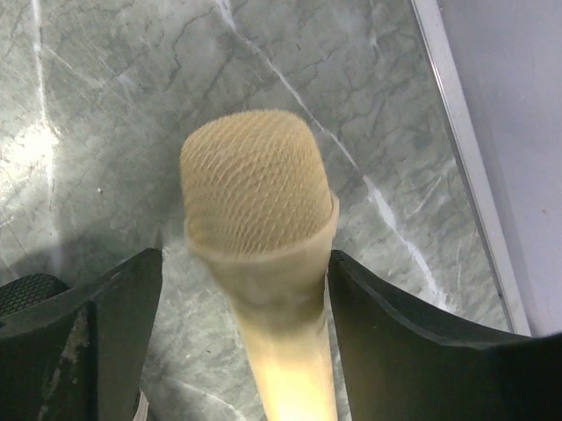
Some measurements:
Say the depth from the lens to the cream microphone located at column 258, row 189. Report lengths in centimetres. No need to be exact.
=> 10
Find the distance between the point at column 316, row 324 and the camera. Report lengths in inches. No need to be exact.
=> 6
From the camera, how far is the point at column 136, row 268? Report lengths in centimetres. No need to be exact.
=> 12
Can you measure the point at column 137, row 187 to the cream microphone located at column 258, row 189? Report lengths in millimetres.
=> 58
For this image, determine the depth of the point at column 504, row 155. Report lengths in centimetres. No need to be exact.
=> 19
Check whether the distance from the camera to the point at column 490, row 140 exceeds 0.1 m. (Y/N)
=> Y
